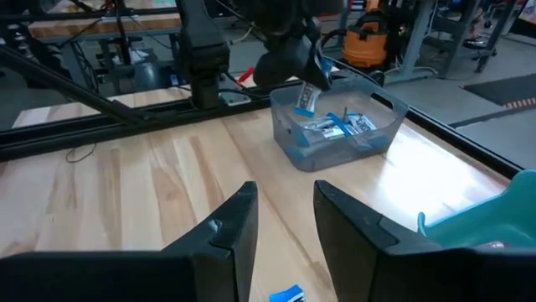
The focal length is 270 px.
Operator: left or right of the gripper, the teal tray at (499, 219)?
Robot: Right.
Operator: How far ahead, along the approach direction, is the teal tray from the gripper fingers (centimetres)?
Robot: 17.8 cm.
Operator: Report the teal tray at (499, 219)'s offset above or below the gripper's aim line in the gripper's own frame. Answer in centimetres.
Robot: 13.7 cm down.
